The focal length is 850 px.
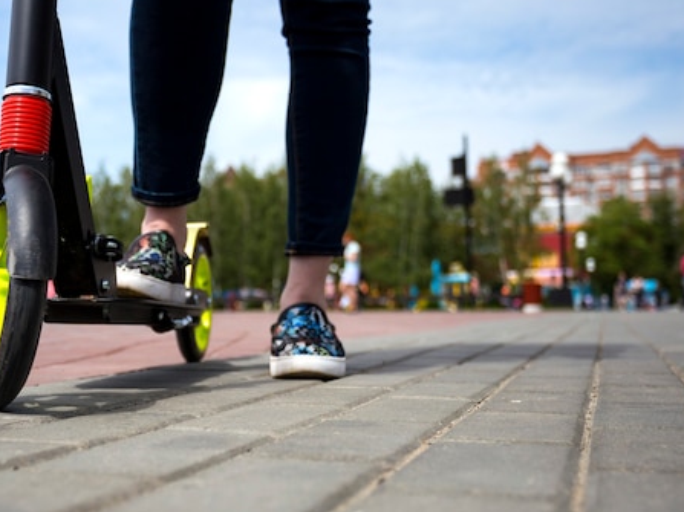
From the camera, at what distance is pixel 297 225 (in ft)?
9.24

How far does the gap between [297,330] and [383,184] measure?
46.8 m

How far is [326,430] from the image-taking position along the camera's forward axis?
1.62 meters

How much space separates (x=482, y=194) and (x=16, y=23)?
51.0 metres

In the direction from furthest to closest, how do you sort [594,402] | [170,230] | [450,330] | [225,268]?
[225,268]
[450,330]
[170,230]
[594,402]

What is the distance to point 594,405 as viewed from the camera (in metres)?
2.06

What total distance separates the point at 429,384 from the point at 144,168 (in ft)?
3.44

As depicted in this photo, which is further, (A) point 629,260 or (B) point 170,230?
(A) point 629,260

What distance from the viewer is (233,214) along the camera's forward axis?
4753cm

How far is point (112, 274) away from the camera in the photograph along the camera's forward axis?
87.8 inches

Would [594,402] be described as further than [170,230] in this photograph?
No

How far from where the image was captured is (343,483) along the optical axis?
1160mm

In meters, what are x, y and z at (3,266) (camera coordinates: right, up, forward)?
(-0.76, -0.02, 1.89)

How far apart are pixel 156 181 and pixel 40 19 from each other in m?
0.66

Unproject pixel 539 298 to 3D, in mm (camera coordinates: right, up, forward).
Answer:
(5296, -1148, 23247)

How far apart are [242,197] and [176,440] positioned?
47274mm

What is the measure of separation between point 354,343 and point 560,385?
241 cm

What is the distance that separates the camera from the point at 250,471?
1234 millimetres

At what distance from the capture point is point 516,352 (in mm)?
3911

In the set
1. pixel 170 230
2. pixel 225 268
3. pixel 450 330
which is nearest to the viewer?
pixel 170 230

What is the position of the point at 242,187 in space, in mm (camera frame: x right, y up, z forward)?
(-5706, 3950, 48617)

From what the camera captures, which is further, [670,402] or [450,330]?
[450,330]

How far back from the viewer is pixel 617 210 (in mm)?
64141
